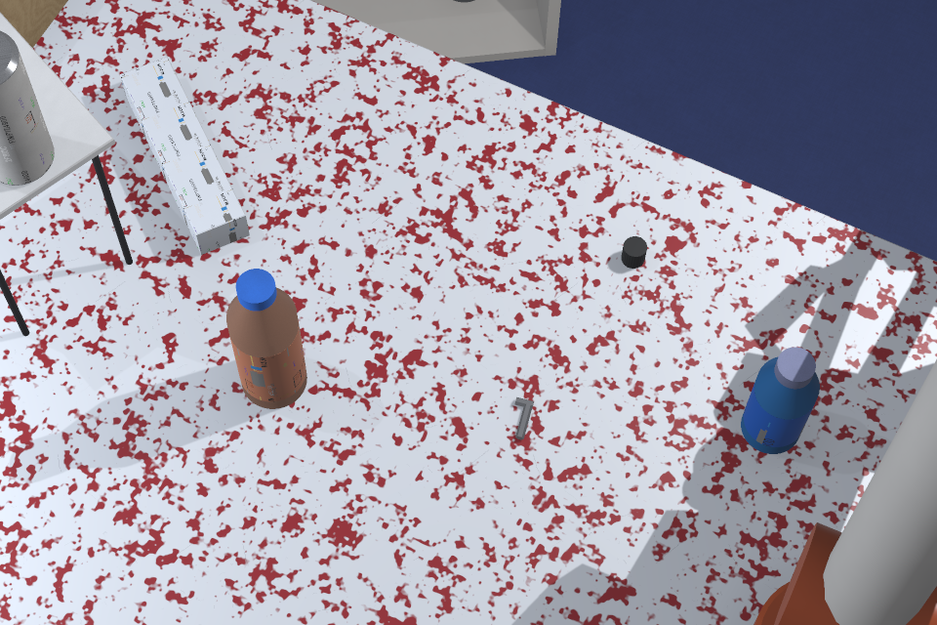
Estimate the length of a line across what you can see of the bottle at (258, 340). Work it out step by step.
Physical size ≈ 5.3 cm
Opposite edges: (233, 346), (298, 331)
Apparent size = sqrt((298 - 233)^2 + (346 - 331)^2) = 67 px
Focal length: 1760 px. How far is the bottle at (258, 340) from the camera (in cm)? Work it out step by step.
Distance from the camera = focal length * physical size / apparent size = 1760 * 5.3 / 67 = 139.2 cm
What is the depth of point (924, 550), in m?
1.095
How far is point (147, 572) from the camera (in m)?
1.405
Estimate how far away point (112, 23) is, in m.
1.650
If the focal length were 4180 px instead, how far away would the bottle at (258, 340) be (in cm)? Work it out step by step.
Distance from the camera = focal length * physical size / apparent size = 4180 * 5.3 / 67 = 330.7 cm
